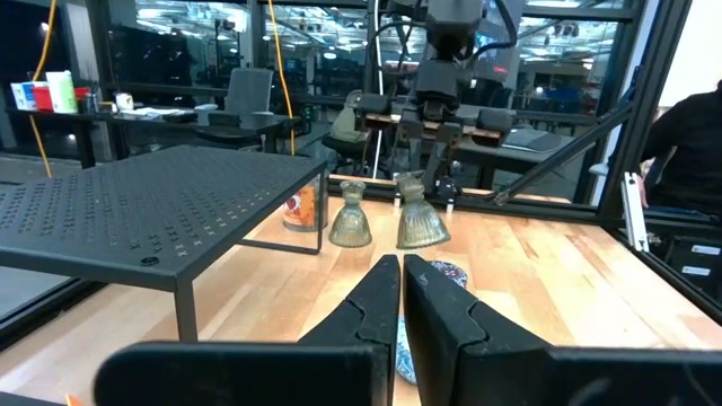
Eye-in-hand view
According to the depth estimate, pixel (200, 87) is 123 inches from the camera.
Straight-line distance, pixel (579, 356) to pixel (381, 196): 29 inches.
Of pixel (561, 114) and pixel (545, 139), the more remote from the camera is pixel (561, 114).
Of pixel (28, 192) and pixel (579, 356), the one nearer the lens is pixel (579, 356).
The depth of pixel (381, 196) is 30 inches.
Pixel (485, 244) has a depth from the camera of 24 inches.
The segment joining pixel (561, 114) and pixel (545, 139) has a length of 89 inches.
